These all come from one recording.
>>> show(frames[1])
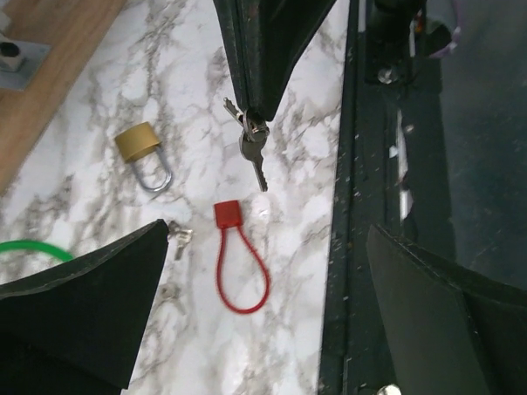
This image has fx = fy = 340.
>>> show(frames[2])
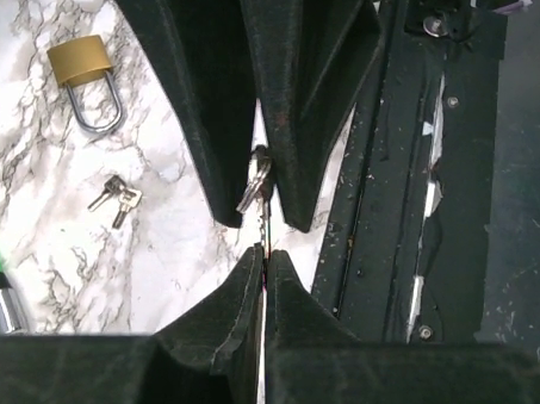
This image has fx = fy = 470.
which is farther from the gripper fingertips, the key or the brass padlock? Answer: brass padlock
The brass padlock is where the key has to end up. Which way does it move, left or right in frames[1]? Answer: left
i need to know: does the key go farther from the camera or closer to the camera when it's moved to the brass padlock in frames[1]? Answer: farther
